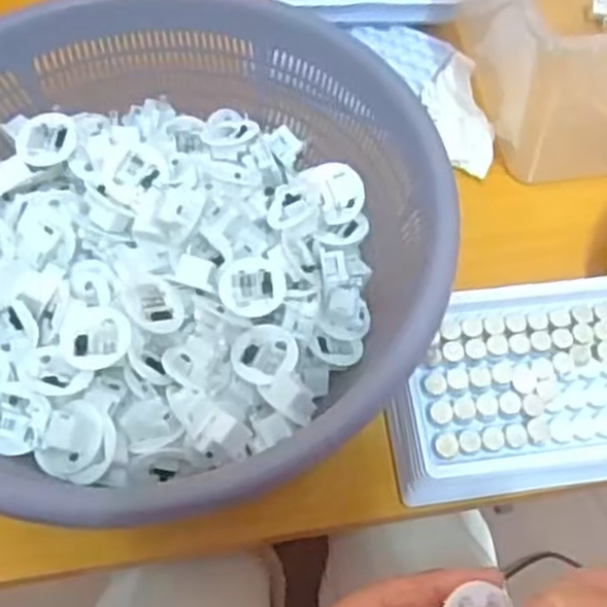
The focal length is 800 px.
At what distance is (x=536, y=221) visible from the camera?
0.517m

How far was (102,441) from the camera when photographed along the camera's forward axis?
0.366 m

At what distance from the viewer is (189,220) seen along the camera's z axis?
15.84 inches

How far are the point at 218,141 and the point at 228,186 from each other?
0.035 meters

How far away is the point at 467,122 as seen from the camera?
529 millimetres

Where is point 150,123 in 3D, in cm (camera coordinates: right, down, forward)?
(-8.7, -10.4, 47.3)

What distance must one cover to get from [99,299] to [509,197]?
0.272 meters

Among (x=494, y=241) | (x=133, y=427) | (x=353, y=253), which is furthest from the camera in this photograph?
(x=494, y=241)

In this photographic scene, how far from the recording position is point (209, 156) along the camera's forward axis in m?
0.459

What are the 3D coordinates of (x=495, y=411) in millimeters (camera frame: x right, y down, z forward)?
(94, 53, 386)

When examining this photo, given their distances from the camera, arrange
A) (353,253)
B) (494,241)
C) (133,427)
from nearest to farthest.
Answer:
(133,427) → (353,253) → (494,241)

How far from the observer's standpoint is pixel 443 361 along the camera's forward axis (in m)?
0.400

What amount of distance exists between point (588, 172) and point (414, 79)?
0.132m

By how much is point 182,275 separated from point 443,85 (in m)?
0.239

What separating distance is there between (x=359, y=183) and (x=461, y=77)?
145 millimetres

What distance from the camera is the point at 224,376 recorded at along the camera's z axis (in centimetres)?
39.4

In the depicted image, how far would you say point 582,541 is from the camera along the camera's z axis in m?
0.902

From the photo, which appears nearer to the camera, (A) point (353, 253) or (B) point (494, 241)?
(A) point (353, 253)

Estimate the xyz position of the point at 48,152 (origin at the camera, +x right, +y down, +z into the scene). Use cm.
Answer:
(-13.4, -8.0, 43.7)

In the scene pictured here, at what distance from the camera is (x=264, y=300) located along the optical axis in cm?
40.4

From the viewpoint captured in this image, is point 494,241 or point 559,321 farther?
point 494,241

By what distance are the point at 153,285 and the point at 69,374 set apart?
0.057 meters
